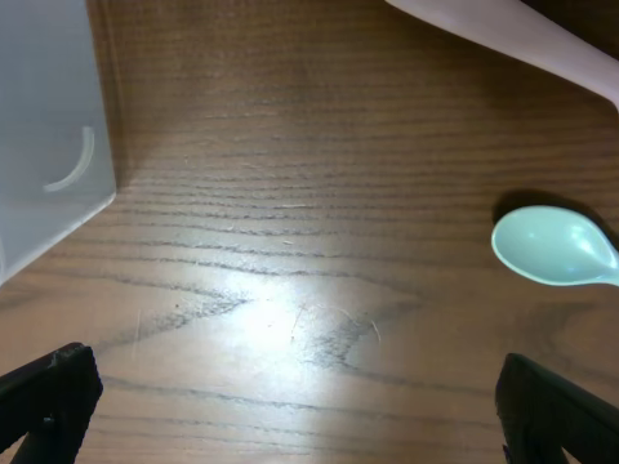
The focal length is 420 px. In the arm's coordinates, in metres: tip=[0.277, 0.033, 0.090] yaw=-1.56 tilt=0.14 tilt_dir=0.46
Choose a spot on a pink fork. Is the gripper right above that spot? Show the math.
Pink fork: at (579, 58)
Spot straight below the gripper: (306, 239)
Offset right in the image ≈ 0.100 m
Offset up in the image ≈ 0.077 m
Image right, in the arm's axes = (cos(yaw), sin(yaw)) = (cos(-1.56), sin(-1.56)) = (0.011, -1.000)
Image up, in the arm's axes = (-sin(yaw), cos(yaw)) = (1.000, 0.011)
Move = offset right · image right + offset up · image up = 0.100 · (0.011, -1.000) + 0.077 · (1.000, 0.011) = (0.078, -0.099) m
New position = tip + move = (0.277, 0.033) + (0.078, -0.099) = (0.355, -0.066) m
Distance to move = √(0.078² + (-0.099)²) = 0.126 m
Lined up (within 0.02 m)? 0.126 ≥ 0.02, so no
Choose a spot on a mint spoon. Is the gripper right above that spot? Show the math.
Mint spoon: at (560, 249)
Spot straight below the gripper: (306, 239)
Offset right in the image ≈ 0.108 m
Offset up in the image ≈ 0.002 m
Image right, in the arm's axes = (cos(yaw), sin(yaw)) = (cos(-1.56), sin(-1.56)) = (0.011, -1.000)
Image up, in the arm's axes = (-sin(yaw), cos(yaw)) = (1.000, 0.011)
Move = offset right · image right + offset up · image up = 0.108 · (0.011, -1.000) + 0.002 · (1.000, 0.011) = (0.003, -0.108) m
New position = tip + move = (0.277, 0.033) + (0.003, -0.108) = (0.280, -0.075) m
Distance to move = √(0.003² + (-0.108)²) = 0.108 m
Lined up (within 0.02 m)? 0.108 ≥ 0.02, so no
